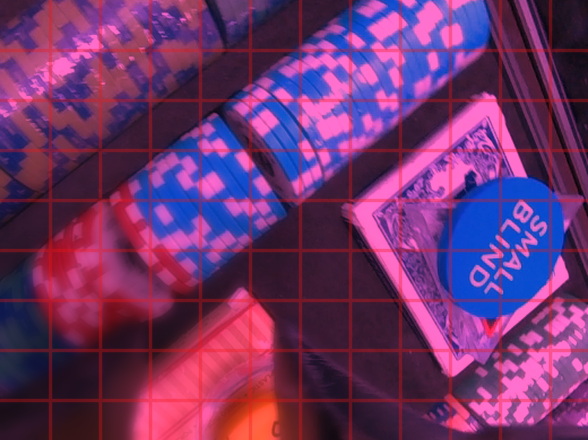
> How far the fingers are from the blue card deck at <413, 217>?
7.9 cm
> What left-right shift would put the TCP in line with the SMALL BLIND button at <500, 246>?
9.7 cm right
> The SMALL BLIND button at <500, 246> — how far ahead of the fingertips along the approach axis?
2.8 cm
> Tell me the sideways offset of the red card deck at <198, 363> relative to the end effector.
0.3 cm left
